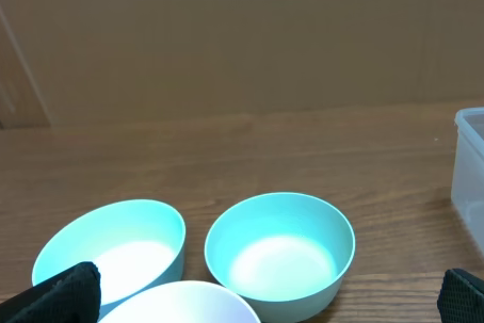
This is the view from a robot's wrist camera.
Along the tool's pointing axis, how far past the tip is the light-blue cup located at (279,241)? Tell me briefly.
192 millimetres ahead.
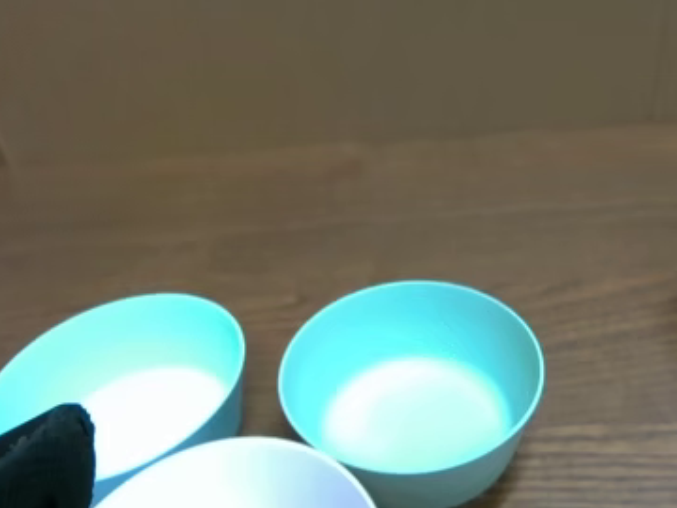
Along the tool's pointing axis, how far past the tip is the light-blue cup located at (410,367)? Tell me briefly.
192 millimetres ahead.
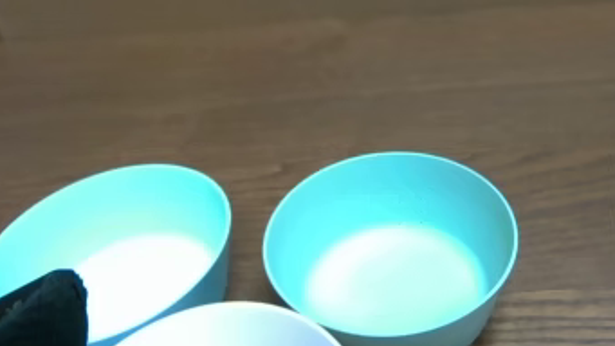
Along the tool's pointing axis, how far past the tip is the light-blue cup located at (390,235)? Tell me briefly.
192 millimetres ahead.
